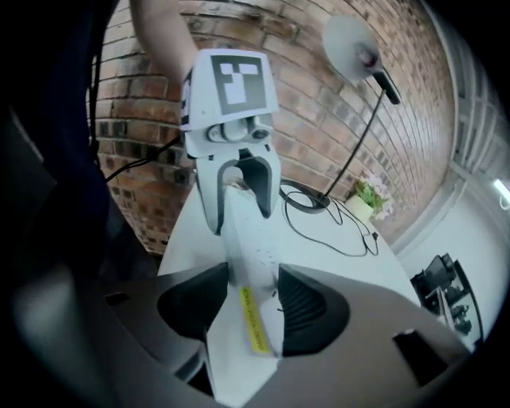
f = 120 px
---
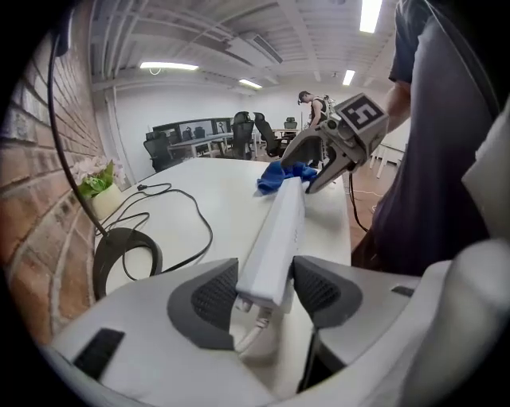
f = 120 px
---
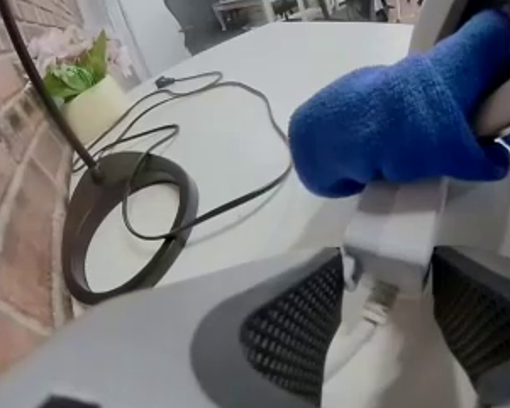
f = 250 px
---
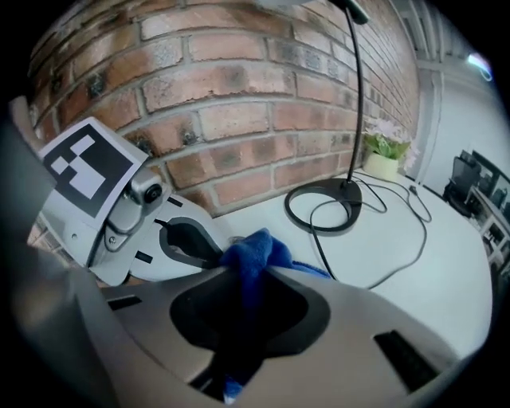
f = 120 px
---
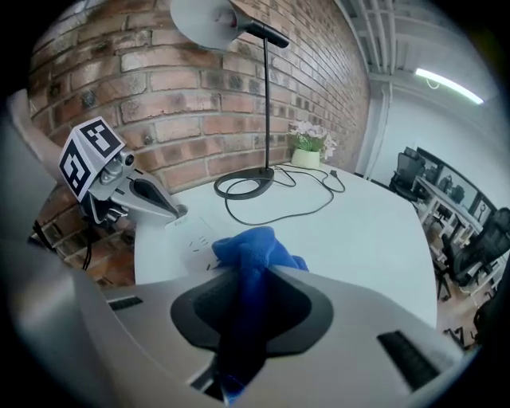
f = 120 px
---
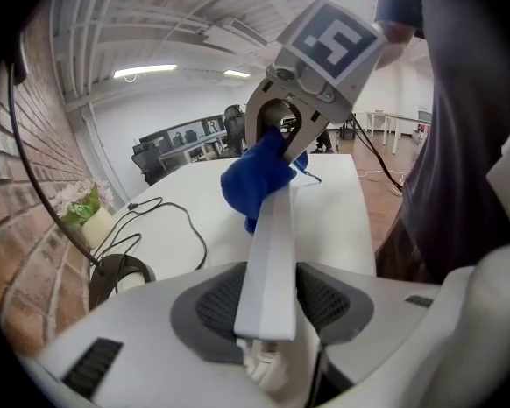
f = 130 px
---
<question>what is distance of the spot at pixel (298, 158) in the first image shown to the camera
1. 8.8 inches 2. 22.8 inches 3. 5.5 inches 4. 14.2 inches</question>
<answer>4</answer>
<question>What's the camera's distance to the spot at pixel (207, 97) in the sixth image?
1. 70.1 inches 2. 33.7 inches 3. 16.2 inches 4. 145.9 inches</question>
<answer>4</answer>
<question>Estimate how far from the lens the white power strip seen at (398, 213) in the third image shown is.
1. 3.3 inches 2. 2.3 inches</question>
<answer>1</answer>
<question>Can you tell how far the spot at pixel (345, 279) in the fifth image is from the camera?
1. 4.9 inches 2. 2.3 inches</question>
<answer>1</answer>
